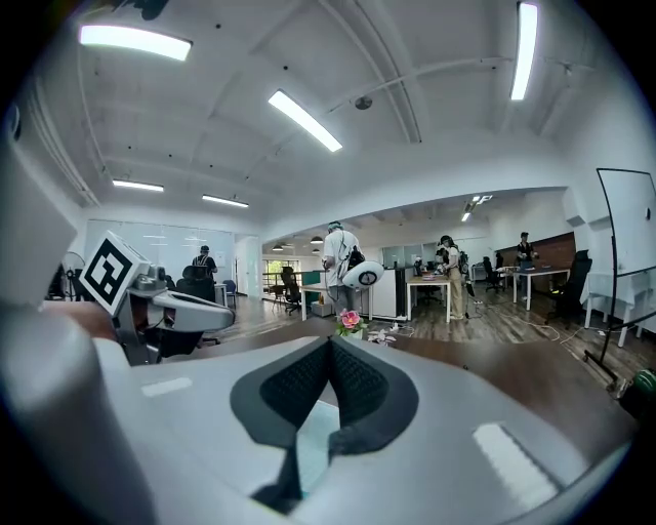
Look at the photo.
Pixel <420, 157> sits 2.23 meters from the camera.
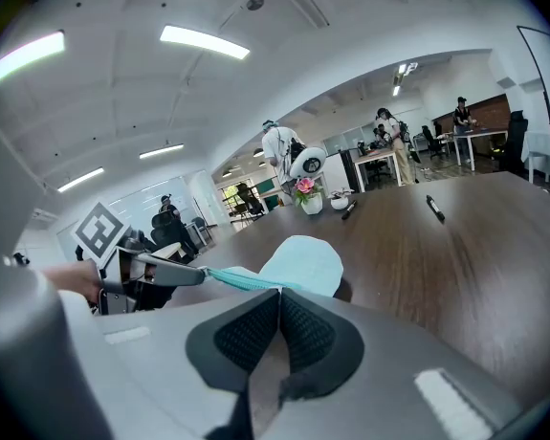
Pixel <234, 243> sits 0.61 meters from the camera.
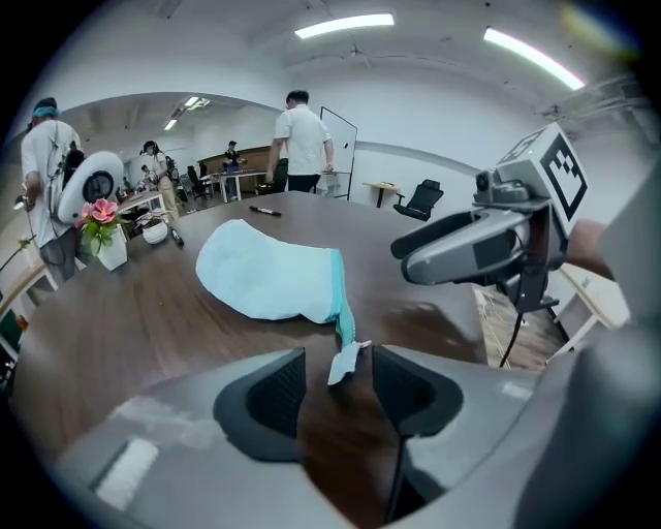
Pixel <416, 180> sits 2.22 meters from the camera.
